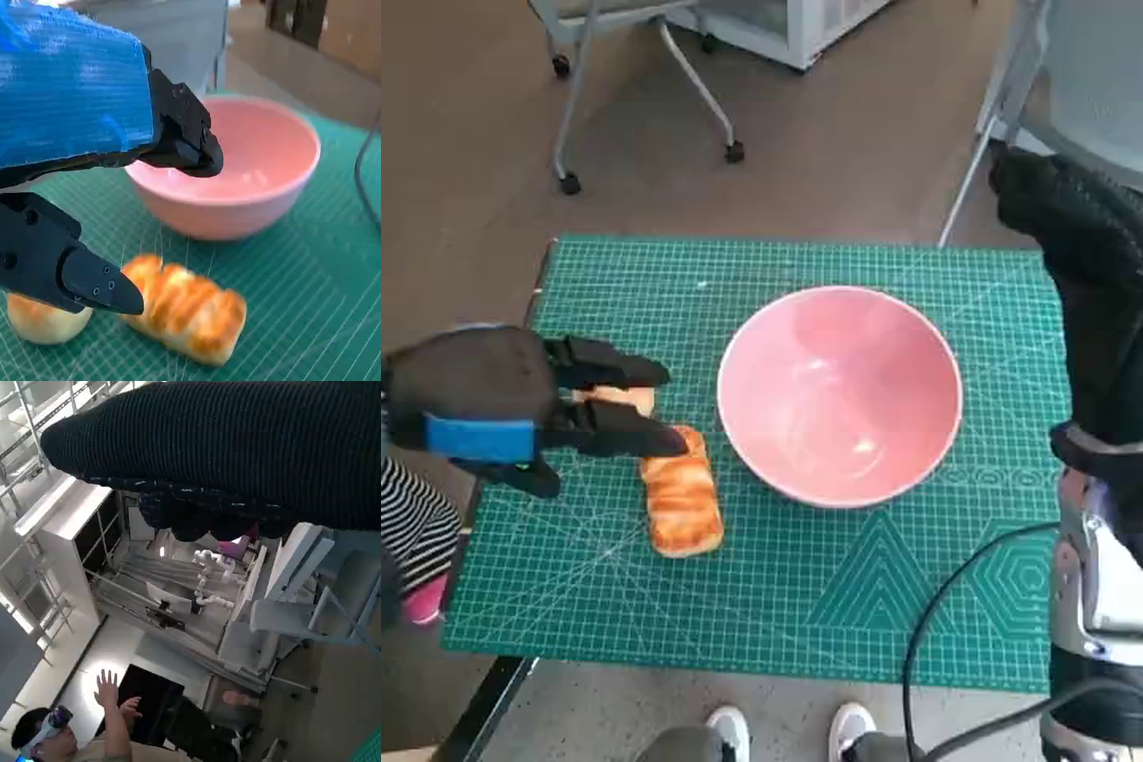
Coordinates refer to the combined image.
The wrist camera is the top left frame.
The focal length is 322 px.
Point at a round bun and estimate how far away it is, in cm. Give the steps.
Location: (47, 320)
Opposite edges: (8, 315), (81, 329)
Apparent span = √((81 - 8)² + (329 - 315)²) = 74 px
Real span ≈ 6.3 cm
Depth = focal length × real span / apparent span = 322 × 6.3 / 74 = 27.4 cm
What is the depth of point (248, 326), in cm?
27.0
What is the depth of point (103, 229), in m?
0.38
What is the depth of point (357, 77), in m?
2.15
